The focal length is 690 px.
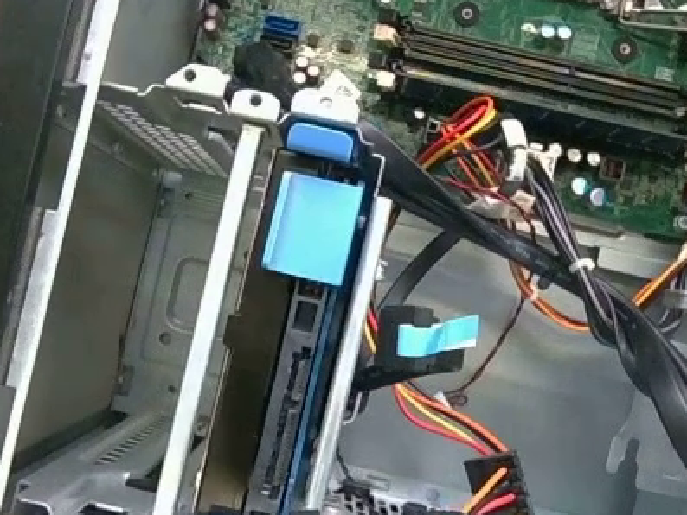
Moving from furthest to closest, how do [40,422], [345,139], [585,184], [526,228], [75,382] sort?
[585,184], [526,228], [75,382], [40,422], [345,139]

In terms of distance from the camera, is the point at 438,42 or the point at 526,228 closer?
the point at 526,228

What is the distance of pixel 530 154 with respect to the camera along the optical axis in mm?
295

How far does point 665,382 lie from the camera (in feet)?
0.727

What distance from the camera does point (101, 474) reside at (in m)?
0.209

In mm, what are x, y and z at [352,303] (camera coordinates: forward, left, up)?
(187, -2, -13)

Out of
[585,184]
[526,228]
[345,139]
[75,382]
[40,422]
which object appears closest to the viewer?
[345,139]

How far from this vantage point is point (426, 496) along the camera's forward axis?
32.5 cm

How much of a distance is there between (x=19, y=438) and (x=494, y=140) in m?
0.192

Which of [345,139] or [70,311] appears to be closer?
[345,139]

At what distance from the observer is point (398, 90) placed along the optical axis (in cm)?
31.2

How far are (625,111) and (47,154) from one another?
0.258m

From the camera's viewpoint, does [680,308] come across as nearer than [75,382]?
No

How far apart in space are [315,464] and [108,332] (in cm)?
14.4

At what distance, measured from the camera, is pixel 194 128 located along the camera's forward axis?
215 mm

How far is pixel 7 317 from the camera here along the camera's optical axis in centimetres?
16.3

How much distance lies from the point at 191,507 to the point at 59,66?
4.57 inches

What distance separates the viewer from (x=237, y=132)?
199 millimetres

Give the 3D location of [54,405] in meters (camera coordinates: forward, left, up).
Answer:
(0.237, 0.102, -0.052)

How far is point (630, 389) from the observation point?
1.098 ft

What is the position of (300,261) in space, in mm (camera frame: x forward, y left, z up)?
(177, 11, -1)

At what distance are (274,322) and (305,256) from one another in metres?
0.020

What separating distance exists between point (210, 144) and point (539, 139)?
16.2 cm
